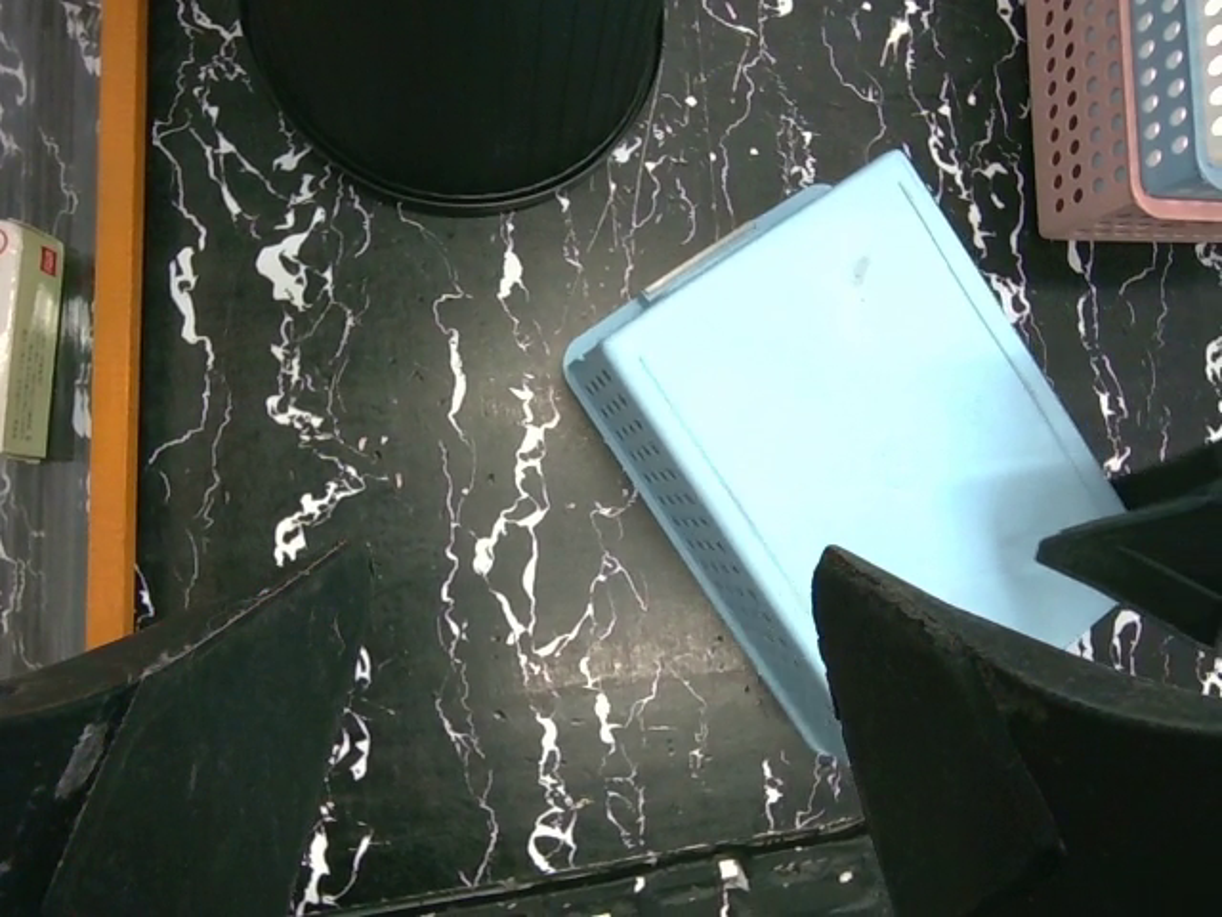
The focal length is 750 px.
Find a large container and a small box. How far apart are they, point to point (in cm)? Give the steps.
Large container: pixel (464, 106), depth ≈ 33.3 cm
Small box: pixel (31, 256), depth ≈ 35.9 cm
Difference in the image plane ≈ 22.4 cm
Depth difference = 35.9 − 33.3 = 2.6 cm
Straight-line distance = √(difference in the image plane² + depth difference²) = √(22.4² + 2.6²) = 22.6 cm
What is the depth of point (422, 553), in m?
0.419
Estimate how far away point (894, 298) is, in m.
0.377
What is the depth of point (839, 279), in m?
0.372
